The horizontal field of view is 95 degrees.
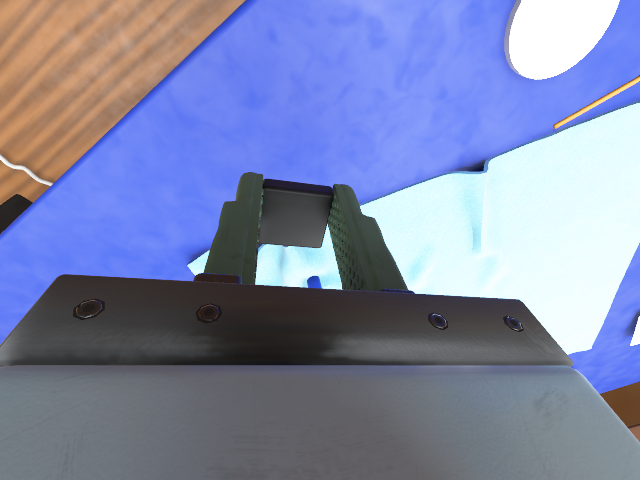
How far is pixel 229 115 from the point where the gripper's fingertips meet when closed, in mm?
204

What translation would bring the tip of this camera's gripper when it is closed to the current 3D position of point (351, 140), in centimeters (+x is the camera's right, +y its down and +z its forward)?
(4.8, -9.1, 18.3)

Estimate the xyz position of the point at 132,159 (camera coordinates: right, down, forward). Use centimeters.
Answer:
(-20.5, -8.8, 32.1)

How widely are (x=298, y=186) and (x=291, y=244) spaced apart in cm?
3.3

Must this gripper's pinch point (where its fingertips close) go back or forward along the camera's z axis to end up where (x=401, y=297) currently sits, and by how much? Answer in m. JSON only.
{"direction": "back", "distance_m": 0.079}

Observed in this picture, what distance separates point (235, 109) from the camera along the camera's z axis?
0.301 m

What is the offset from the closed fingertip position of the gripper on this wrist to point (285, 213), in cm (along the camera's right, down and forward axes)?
(-0.5, 1.0, -0.6)

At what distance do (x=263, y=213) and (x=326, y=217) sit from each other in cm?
3.1

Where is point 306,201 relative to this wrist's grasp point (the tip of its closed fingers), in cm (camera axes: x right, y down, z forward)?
(0.6, 0.4, -0.9)

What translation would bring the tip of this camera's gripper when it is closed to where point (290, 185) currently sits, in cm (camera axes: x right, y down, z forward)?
(-0.2, -0.3, -1.0)

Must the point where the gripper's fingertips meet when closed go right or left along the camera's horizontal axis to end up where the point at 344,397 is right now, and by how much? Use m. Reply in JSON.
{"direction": "right", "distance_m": 0.016}

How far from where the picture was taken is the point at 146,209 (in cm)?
36.1

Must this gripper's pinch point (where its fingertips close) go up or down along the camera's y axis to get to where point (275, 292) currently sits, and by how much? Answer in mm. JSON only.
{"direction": "down", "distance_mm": 34}

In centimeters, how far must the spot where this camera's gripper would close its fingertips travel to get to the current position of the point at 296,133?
19.7

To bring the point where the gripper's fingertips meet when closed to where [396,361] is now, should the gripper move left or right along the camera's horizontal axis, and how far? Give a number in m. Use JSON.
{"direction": "right", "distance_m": 0.027}

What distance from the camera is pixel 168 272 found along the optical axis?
0.428 metres

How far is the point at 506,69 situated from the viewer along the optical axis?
30.4 cm

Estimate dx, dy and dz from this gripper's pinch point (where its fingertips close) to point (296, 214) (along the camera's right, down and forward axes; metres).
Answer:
(0.000, 0.010, -0.005)

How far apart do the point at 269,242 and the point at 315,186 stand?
0.126 feet

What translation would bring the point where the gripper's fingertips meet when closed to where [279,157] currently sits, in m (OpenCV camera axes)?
(-0.035, -0.072, 0.187)
